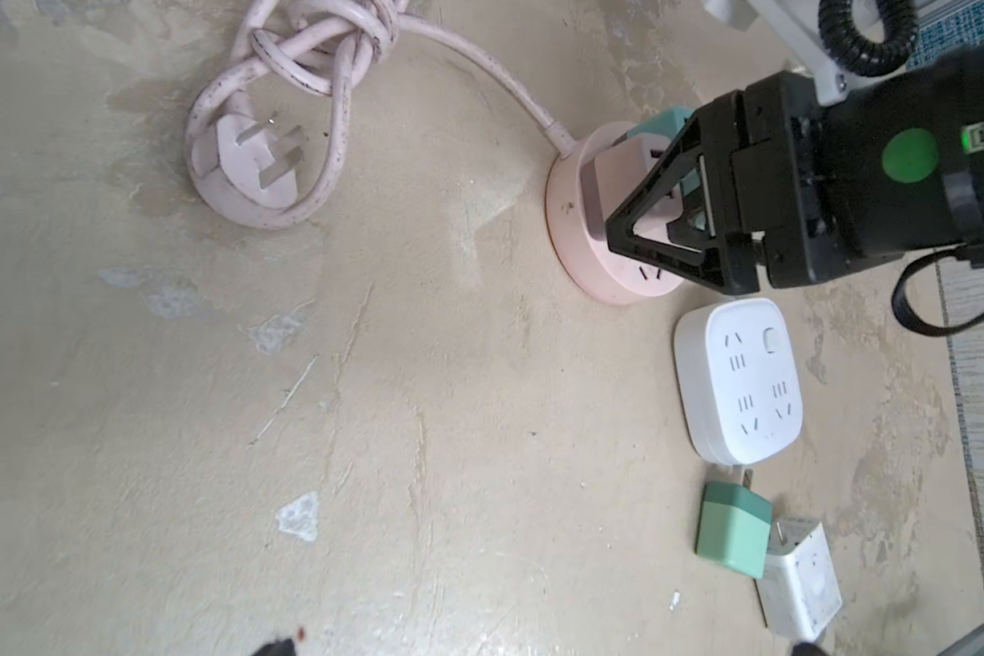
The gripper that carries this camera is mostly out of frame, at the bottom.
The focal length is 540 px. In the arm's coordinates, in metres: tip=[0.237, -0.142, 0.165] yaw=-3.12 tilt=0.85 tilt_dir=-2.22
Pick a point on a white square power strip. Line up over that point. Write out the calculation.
White square power strip: pixel (740, 381)
Where the gripper would land: (315, 493)
Error right in the picture ≈ 0.252 m
Error up in the picture ≈ 0.045 m
Picture right, in the arm's axes = (cos(yaw), sin(yaw)) = (cos(-3.12), sin(-3.12)) = (-1.000, -0.022)
Picture up, in the arm's axes = (-sin(yaw), cos(yaw)) = (0.022, -1.000)
Move = error right · picture right + error up · picture up = 0.252 · (-1.000, -0.022) + 0.045 · (0.022, -1.000) = (-0.251, -0.051) m
Goal = tip + move = (0.237, -0.142) + (-0.251, -0.051) = (-0.014, -0.193) m
Distance to move = √((-0.251)² + (-0.051)²) = 0.256 m
Lined up to begin with (within 0.02 m)? 0.256 ≥ 0.02, so no
